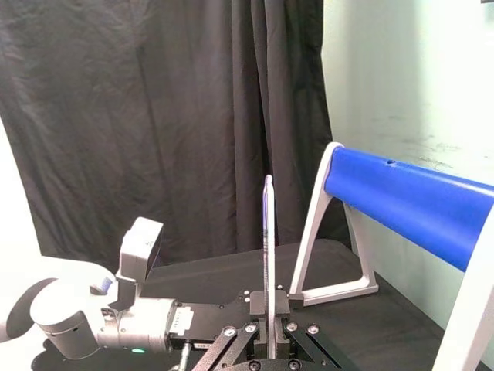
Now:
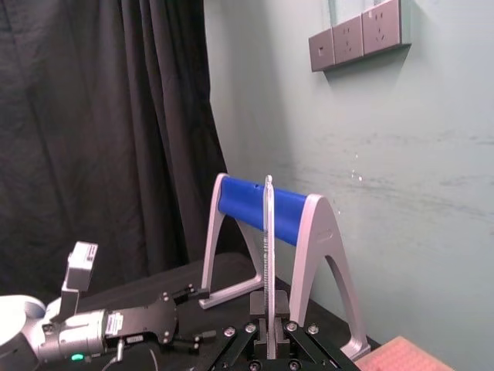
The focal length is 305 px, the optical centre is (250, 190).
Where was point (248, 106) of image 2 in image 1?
[368, 64]
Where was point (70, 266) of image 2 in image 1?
[123, 250]
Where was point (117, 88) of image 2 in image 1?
[220, 44]
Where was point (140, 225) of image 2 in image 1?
[232, 194]
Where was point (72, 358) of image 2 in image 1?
[133, 350]
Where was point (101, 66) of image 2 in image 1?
[206, 21]
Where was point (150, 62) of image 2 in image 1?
[257, 11]
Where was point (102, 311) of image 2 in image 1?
[170, 301]
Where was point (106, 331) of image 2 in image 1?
[172, 329]
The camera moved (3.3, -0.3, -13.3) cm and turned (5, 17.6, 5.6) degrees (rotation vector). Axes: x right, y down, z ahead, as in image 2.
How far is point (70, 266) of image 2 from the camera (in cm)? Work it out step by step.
Same point in image 1: (123, 250)
Lens distortion: small
Corrected for the turn = (123, 250) rotated by (-5, -17.6, -5.6) degrees = (-3, 315)
Disparity in x = -3 - 70 = -73 px
Pixels from centre = -3 - 250 = -253 px
Depth = (focal length × move right - pixels from centre × move ahead) / disparity = (305 × 3.3 - (-253) × (-13.3)) / (-73) = (1006.5 - 3364.9) / (-73) = -2358.4 / (-73) = 32.3 cm
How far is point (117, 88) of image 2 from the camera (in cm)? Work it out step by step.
Same point in image 1: (220, 44)
Lens distortion: small
Corrected for the turn = (220, 44) rotated by (-5, -17.6, -5.6) degrees = (108, 73)
Disparity in y = 73 - 88 = -15 px
Pixels from centre = 73 - 190 = -117 px
Depth = (focal length × move down - pixels from centre × move ahead) / disparity = (305 × (-0.3) - (-117) × (-13.3)) / (-15) = (-91.5 - 1556.1) / (-15) = -1647.6 / (-15) = 109.8 cm
